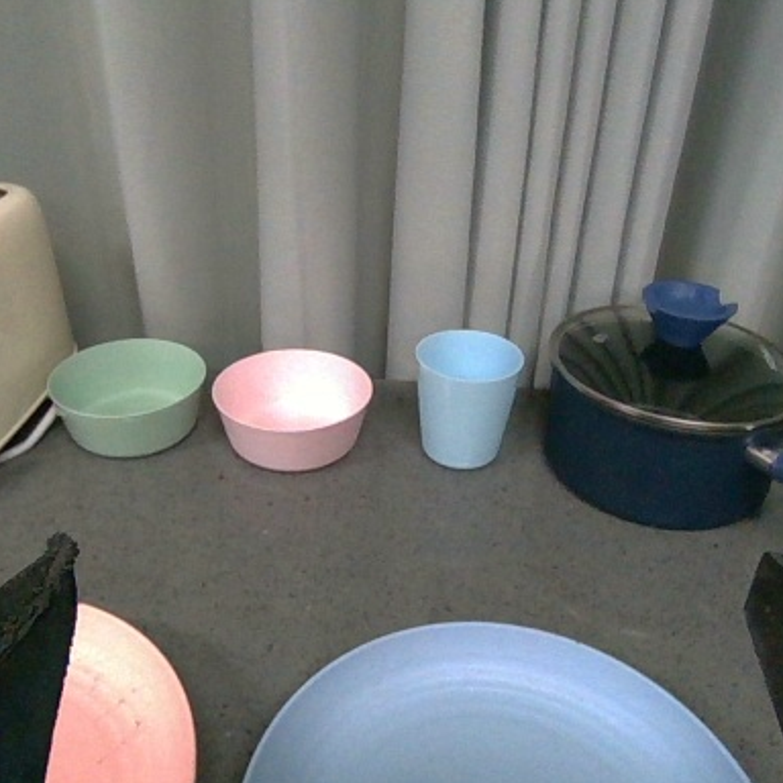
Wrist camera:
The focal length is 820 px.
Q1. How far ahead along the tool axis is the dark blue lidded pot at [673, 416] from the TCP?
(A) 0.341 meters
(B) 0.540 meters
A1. A

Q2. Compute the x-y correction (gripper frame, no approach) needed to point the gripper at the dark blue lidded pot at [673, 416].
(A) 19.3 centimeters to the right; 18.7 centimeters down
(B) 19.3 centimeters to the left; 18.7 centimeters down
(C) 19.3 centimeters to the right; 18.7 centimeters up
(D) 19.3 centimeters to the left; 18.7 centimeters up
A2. A

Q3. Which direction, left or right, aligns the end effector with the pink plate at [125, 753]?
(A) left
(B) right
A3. A

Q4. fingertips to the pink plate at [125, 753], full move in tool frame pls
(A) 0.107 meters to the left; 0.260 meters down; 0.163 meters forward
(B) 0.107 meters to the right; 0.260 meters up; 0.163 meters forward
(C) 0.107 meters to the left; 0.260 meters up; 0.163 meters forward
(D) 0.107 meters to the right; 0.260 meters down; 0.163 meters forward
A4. A

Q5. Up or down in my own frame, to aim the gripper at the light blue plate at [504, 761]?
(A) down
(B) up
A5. A

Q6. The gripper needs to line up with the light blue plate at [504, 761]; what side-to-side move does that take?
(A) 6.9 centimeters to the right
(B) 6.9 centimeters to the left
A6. A

